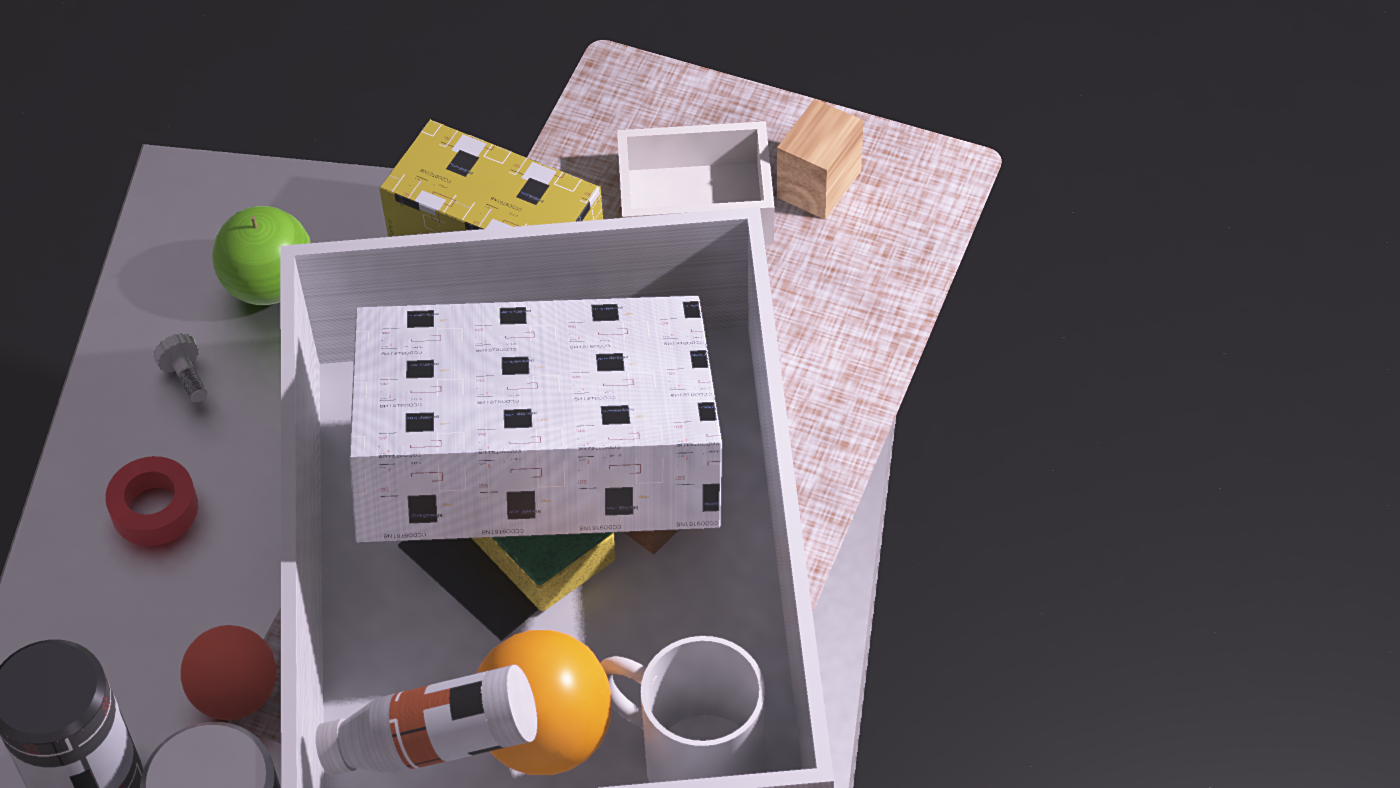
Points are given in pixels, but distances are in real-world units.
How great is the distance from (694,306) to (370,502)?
247mm

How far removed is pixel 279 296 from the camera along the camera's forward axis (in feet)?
5.868

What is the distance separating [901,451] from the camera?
8.473 feet

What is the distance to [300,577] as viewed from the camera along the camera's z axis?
1.577 m

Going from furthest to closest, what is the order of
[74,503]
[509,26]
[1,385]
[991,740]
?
1. [509,26]
2. [1,385]
3. [991,740]
4. [74,503]

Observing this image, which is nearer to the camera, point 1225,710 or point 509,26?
point 1225,710

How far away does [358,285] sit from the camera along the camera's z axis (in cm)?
171.8

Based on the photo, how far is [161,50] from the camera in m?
2.890

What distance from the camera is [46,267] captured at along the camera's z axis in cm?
272.7

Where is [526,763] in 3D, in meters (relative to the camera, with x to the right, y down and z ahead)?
(-0.098, 0.208, 1.529)

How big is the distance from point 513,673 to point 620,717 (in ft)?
0.514

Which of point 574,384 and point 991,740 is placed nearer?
point 574,384

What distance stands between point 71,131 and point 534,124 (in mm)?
483

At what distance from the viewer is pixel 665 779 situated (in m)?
1.566

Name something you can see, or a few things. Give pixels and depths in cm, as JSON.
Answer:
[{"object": "block", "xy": [819, 158], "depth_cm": 180.9}]

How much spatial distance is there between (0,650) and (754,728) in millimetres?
482

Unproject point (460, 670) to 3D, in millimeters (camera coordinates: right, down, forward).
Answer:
(-146, 168, 1651)

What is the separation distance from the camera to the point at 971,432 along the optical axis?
2593 millimetres
